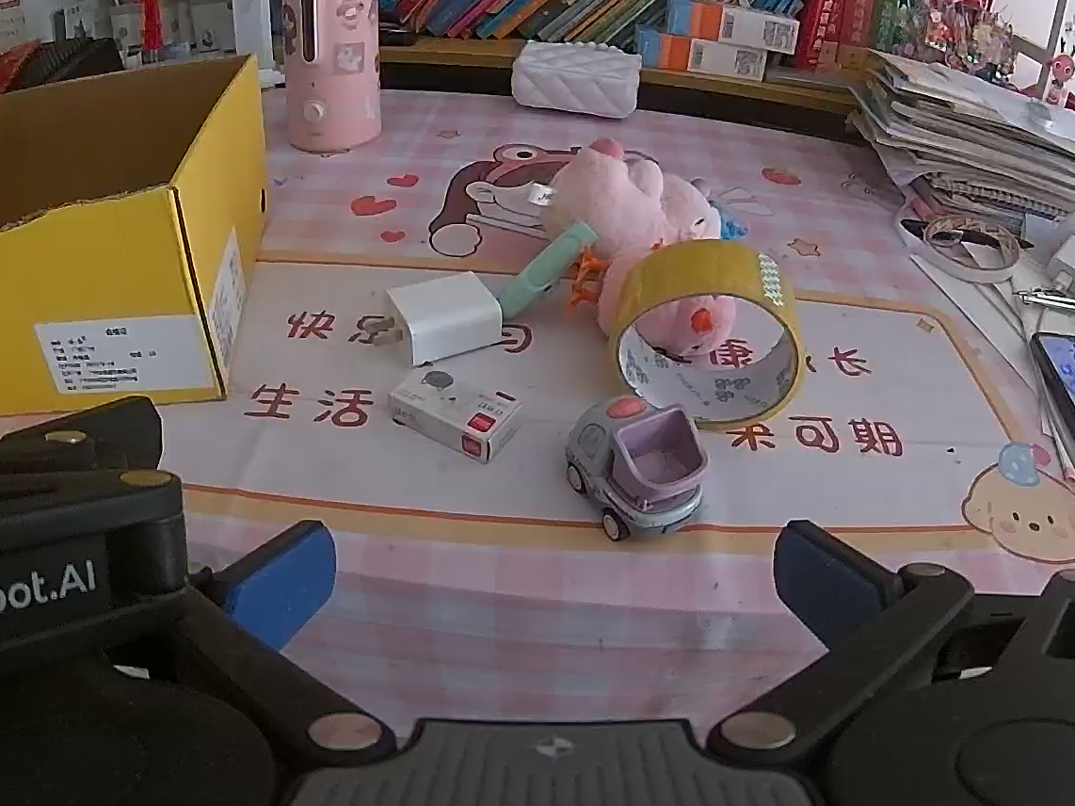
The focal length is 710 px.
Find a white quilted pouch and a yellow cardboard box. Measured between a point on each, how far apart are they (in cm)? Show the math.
White quilted pouch: pixel (578, 77), depth ≈ 63.6 cm
Yellow cardboard box: pixel (60, 251), depth ≈ 25.1 cm
Difference in the image plane ≈ 32.9 cm
Depth difference = 63.6 - 25.1 = 38.5 cm
Total distance = sqrt(difference in the image plane^2 + depth difference^2) = sqrt(32.9^2 + 38.5^2) = 50.6 cm
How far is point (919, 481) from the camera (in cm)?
31.3
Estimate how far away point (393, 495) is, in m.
0.29
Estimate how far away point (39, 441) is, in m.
0.09
